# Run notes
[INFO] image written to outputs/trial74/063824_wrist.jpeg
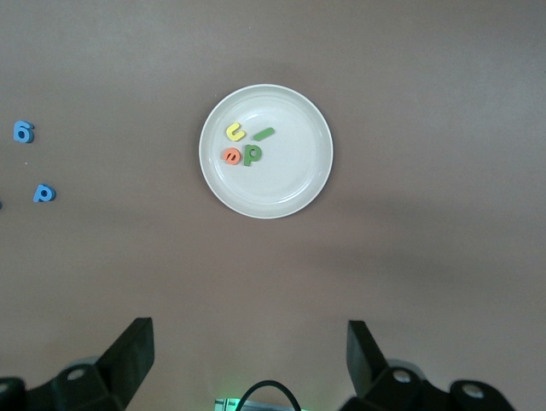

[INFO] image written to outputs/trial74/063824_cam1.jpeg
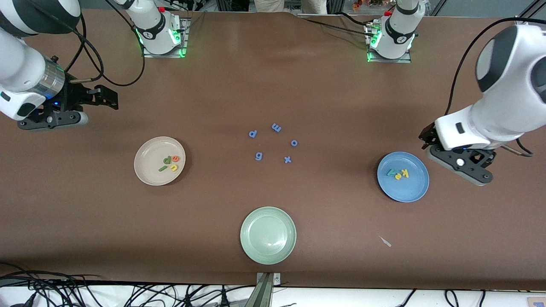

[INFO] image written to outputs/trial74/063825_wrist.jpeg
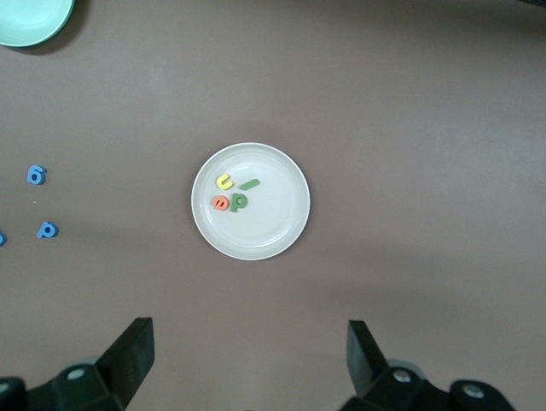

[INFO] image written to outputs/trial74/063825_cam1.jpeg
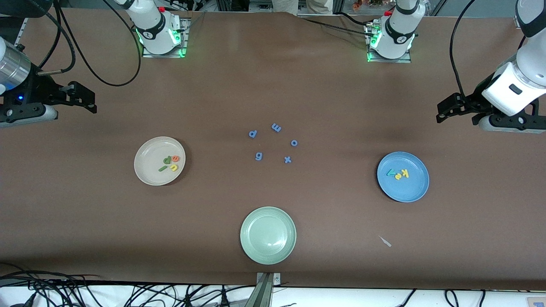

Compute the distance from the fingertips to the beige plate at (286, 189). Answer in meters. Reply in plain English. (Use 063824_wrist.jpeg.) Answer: Measured at the fingertips, my distance to the beige plate at (286, 189) is 0.37 m.
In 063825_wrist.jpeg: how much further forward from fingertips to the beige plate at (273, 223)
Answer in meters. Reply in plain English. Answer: The gripper's remaining advance to be level with the beige plate at (273, 223) is 0.42 m.
